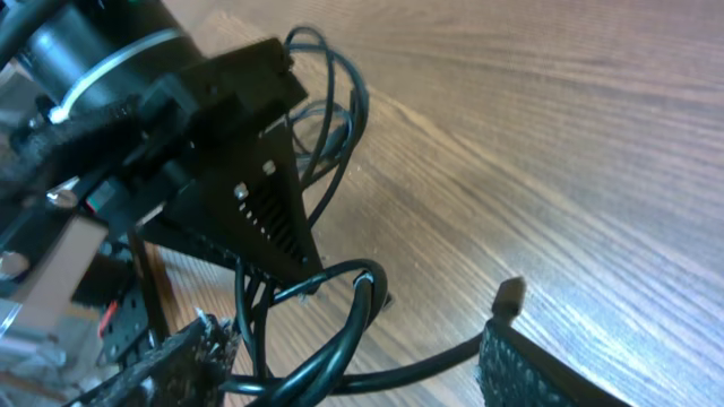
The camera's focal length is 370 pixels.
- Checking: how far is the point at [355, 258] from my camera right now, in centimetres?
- Around 34.0 cm
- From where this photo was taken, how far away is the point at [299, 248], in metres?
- Around 0.175 m
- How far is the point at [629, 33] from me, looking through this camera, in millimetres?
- Around 308 mm
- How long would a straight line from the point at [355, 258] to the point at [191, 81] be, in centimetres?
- Around 25.1 cm
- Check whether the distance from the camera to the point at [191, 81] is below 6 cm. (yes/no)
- No
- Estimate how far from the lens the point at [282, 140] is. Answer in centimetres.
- Around 16.9 cm
